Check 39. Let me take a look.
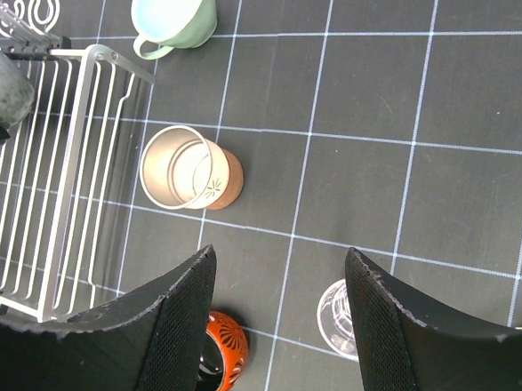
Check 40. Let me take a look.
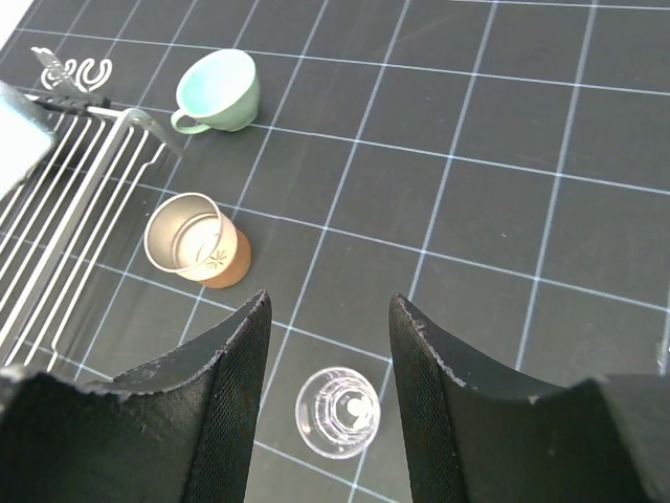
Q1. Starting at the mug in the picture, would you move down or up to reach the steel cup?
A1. Down

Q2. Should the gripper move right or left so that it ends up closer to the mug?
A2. Left

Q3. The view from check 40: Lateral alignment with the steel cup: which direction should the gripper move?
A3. Left

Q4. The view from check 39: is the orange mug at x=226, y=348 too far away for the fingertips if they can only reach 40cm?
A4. No

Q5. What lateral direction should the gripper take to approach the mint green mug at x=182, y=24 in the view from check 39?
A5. Left

